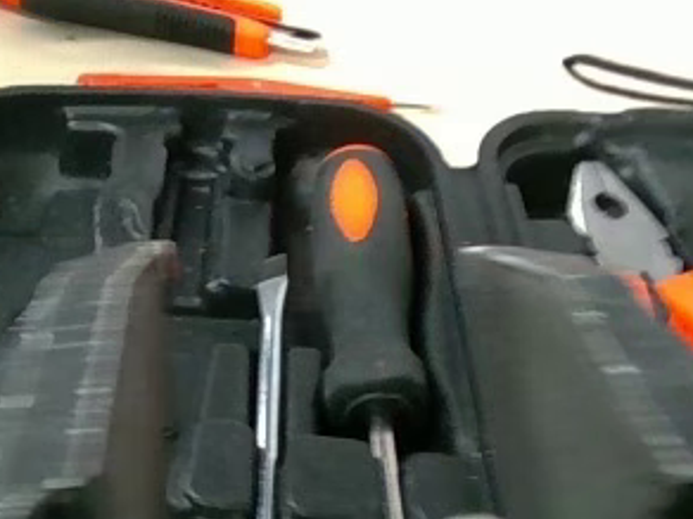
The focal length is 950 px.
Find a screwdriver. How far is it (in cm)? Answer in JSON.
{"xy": [359, 233], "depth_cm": 22.5}
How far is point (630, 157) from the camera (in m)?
0.261
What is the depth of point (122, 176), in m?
0.243
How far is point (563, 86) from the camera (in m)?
0.349
